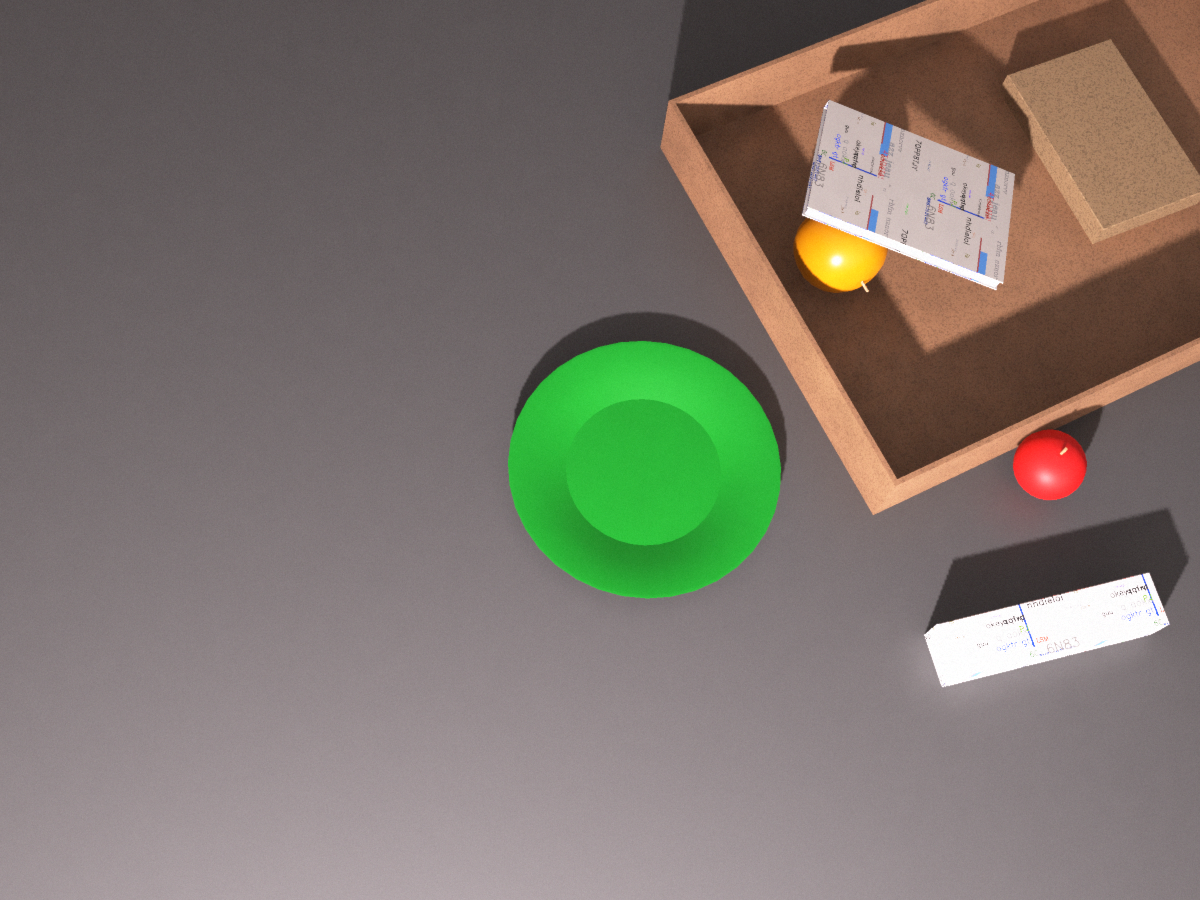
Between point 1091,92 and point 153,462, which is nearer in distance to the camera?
point 153,462

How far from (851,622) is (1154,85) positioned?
0.634 metres

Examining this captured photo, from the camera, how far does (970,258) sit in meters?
1.213

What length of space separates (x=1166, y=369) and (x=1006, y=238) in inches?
7.16

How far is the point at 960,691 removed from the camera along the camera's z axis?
1158mm

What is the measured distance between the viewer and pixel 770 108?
1344mm

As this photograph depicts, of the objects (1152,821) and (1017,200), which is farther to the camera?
(1017,200)

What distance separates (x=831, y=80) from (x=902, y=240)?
23.7 cm

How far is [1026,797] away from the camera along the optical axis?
1130mm

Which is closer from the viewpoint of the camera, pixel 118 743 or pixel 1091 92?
pixel 118 743

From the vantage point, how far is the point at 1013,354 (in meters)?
1.266

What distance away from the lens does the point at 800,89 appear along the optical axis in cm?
134.2

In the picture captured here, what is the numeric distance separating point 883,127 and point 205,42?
0.638m

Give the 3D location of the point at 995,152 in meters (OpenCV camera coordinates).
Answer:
(0.375, -0.282, 1.341)

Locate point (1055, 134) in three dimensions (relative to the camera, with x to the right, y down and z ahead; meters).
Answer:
(0.425, -0.294, 1.320)

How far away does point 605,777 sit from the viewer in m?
1.117

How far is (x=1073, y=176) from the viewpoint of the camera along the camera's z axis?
1305 millimetres

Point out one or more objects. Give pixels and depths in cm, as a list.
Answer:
- box (1045, 629): 114.0 cm
- book (910, 195): 122.5 cm
